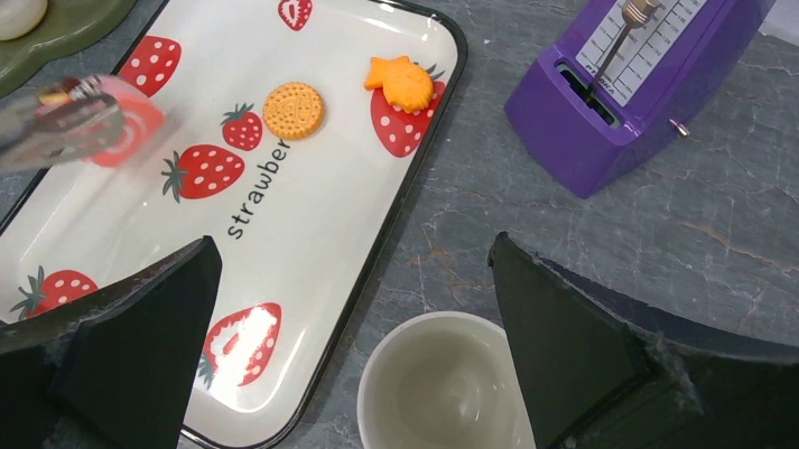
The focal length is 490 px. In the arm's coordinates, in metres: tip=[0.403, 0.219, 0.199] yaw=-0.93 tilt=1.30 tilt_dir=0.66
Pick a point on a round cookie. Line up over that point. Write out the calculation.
Round cookie: at (294, 108)
Spot straight below the gripper: (376, 329)
Offset right in the image ≈ -0.060 m
Offset up in the image ≈ 0.165 m
Image right, in the arm's axes = (cos(yaw), sin(yaw)) = (cos(-0.93), sin(-0.93)) = (0.598, -0.802)
Image up, in the arm's axes = (-sin(yaw), cos(yaw)) = (0.802, 0.598)
Move = offset right × image right + offset up × image up = -0.060 × (0.598, -0.802) + 0.165 × (0.802, 0.598) = (0.096, 0.147) m
New position = tip + move = (0.403, 0.219) + (0.096, 0.147) = (0.499, 0.366) m
Distance to move = √(0.096² + 0.147²) = 0.176 m
Lined up to begin with (within 0.02 m)? 0.176 ≥ 0.02, so no
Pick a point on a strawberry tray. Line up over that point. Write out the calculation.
Strawberry tray: at (258, 26)
Spot straight below the gripper: (376, 329)
Offset right in the image ≈ -0.098 m
Offset up in the image ≈ 0.255 m
Image right, in the arm's axes = (cos(yaw), sin(yaw)) = (cos(-0.93), sin(-0.93)) = (0.598, -0.802)
Image up, in the arm's axes = (-sin(yaw), cos(yaw)) = (0.802, 0.598)
Move = offset right × image right + offset up × image up = -0.098 × (0.598, -0.802) + 0.255 × (0.802, 0.598) = (0.146, 0.231) m
New position = tip + move = (0.403, 0.219) + (0.146, 0.231) = (0.549, 0.450) m
Distance to move = √(0.146² + 0.231²) = 0.273 m
Lined up to begin with (within 0.02 m)? 0.273 ≥ 0.02, so no
